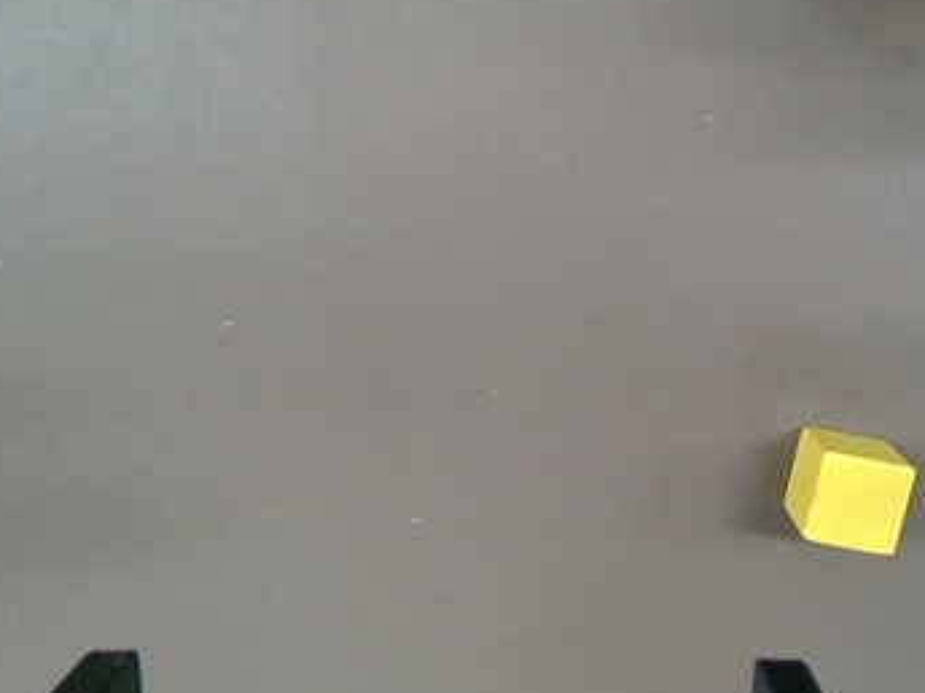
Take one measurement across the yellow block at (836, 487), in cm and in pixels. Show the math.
Real span ≈ 5.8 cm
Edge pixels: (792, 476), (904, 504)
Apparent span = sqrt((904 - 792)^2 + (504 - 476)^2) = 115 px
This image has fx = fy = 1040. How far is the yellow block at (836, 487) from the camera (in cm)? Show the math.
Depth = focal length * real span / apparent span = 1040 * 5.8 / 115 = 52.5 cm
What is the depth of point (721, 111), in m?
0.547
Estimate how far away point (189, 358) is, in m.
0.577
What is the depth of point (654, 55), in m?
0.542
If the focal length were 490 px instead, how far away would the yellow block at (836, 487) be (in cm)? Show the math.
Depth = focal length * real span / apparent span = 490 * 5.8 / 115 = 24.7 cm
